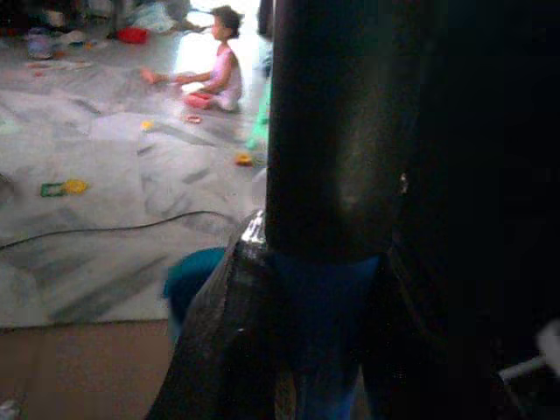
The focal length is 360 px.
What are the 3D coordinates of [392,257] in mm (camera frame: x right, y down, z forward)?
(21, 10, 69)

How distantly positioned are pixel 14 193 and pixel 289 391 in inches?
52.95

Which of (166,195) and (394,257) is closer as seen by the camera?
(394,257)

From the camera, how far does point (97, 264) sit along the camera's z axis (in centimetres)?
97.4

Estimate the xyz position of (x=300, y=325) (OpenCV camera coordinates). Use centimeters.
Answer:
(0.4, 2.3, 6.9)

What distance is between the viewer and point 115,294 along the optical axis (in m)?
0.917

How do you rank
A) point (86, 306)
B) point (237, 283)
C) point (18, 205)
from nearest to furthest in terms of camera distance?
point (237, 283) < point (86, 306) < point (18, 205)

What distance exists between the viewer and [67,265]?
3.124 ft

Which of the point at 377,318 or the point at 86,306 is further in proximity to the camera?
the point at 86,306

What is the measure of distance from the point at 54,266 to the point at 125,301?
223 mm

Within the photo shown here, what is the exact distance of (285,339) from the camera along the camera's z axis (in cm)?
6.7

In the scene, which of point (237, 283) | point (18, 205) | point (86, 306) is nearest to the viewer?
point (237, 283)

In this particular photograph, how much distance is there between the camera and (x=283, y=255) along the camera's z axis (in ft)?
0.216

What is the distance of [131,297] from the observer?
0.917 metres

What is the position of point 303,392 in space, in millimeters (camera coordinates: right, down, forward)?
(5, 40, 77)

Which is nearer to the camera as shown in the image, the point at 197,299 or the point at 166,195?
the point at 197,299

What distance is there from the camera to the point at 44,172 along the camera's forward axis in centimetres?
122.9

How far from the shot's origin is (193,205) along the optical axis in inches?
49.77

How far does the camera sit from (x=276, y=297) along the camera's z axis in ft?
0.208

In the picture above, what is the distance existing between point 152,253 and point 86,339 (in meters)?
0.293

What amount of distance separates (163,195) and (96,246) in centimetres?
31.1
